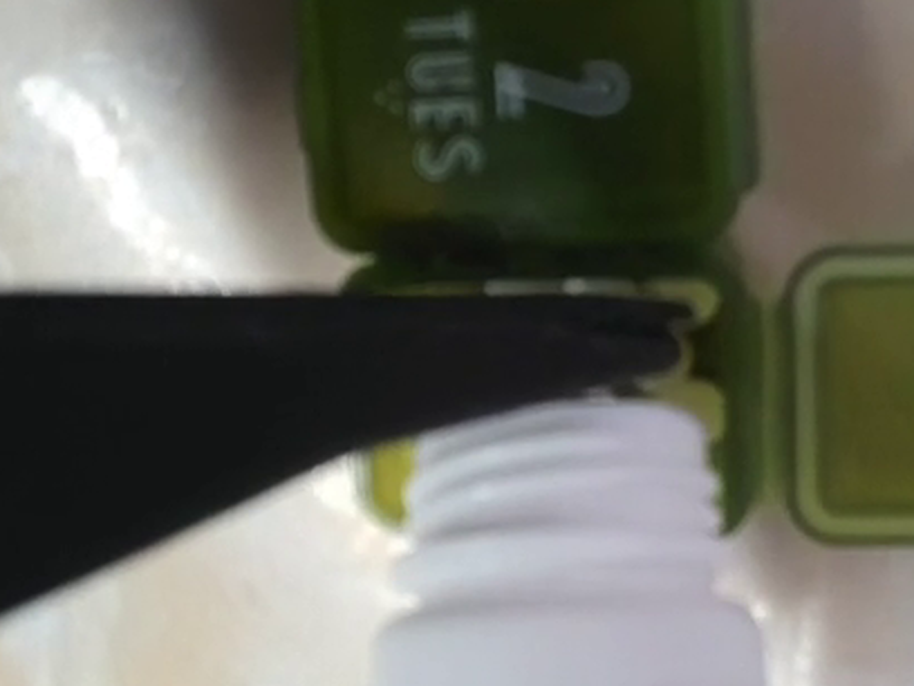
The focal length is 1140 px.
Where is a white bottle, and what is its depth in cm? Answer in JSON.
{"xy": [567, 635], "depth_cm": 7.7}
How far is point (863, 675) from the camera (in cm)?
12.7
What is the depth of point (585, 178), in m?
0.100
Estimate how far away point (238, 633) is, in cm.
14.4
